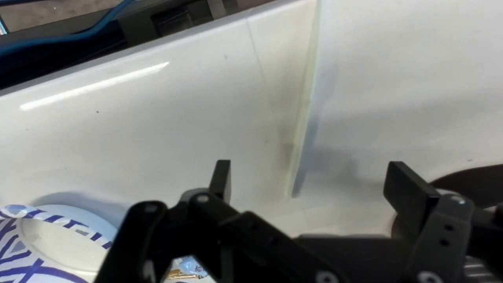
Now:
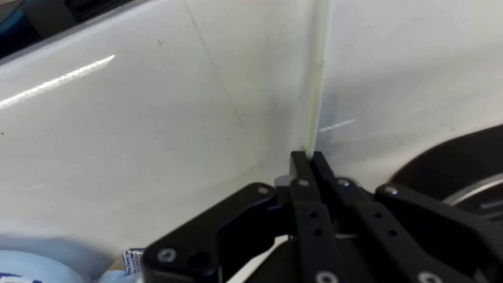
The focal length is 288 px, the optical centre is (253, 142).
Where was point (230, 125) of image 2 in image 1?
[269, 129]
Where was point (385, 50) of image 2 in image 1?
[408, 82]
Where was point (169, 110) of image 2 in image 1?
[223, 110]
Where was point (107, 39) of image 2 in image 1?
[187, 50]
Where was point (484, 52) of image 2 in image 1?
[500, 93]
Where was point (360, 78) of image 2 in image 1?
[385, 103]
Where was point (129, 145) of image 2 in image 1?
[187, 134]
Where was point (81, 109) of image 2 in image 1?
[157, 101]
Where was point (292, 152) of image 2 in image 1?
moved
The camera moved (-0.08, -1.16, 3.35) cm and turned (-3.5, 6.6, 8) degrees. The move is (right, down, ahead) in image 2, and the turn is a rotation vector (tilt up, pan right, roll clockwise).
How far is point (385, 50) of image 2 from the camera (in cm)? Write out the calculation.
Match in image 1: (408, 82)
Lens distortion: small
Without the rotation = (408, 82) rotated by (3.5, -6.6, -8) degrees = (359, 49)
Disparity in x = 359 - 385 = -26 px
Pixels from centre = 359 - 253 = 106 px
Depth = (focal length * move right - pixels from centre * move ahead) / disparity = (288 * (-0.08) - 106 * 3.35) / (-26) = (-23.04 - 355.1) / (-26) = -378.14 / (-26) = 14.5 cm
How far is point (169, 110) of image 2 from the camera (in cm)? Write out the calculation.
Match in image 1: (223, 110)
Lens distortion: small
Without the rotation = (223, 110) rotated by (3.5, -6.6, -8) degrees = (183, 98)
Disparity in x = 183 - 169 = 14 px
Pixels from centre = 183 - 253 = -70 px
Depth = (focal length * move right - pixels from centre * move ahead) / disparity = (288 * (-0.08) - (-70) * 3.35) / 14 = (-23.04 - (-234.5)) / 14 = 211.46 / 14 = 15.1 cm
